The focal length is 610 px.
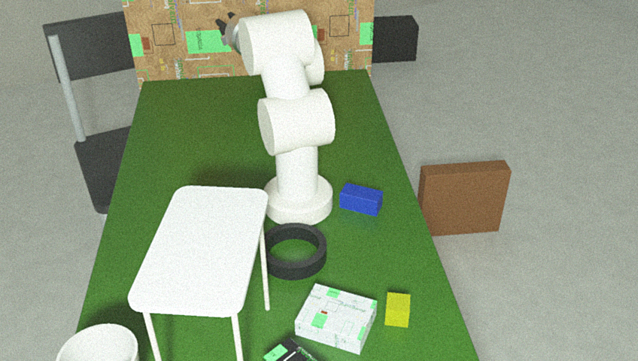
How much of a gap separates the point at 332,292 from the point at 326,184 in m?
0.229

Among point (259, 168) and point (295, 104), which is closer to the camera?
point (295, 104)

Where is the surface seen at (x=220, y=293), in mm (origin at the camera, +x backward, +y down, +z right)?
(-586, 109, -95)

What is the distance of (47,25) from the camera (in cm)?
175.5

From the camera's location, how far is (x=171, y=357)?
0.753 metres

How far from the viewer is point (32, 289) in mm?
2078

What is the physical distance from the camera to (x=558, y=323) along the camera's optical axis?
1.943m

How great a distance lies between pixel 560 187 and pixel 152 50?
1842 millimetres

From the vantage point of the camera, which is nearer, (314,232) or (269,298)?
(269,298)

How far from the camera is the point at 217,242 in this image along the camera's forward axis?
2.115 feet

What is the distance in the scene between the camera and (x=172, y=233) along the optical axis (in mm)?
657

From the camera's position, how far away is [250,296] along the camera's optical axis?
2.735ft

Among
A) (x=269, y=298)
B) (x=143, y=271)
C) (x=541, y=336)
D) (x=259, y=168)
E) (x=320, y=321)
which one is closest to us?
(x=143, y=271)

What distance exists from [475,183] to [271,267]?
4.703 ft

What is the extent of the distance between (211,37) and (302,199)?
54.1 centimetres

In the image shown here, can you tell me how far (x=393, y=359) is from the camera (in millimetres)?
748

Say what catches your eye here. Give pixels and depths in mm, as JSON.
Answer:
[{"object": "box", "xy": [336, 318], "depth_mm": 766}, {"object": "block", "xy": [361, 199], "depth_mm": 961}, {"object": "cube", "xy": [397, 310], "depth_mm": 773}]

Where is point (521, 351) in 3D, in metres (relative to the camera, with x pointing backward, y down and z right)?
(-1.855, 0.522, 0.616)
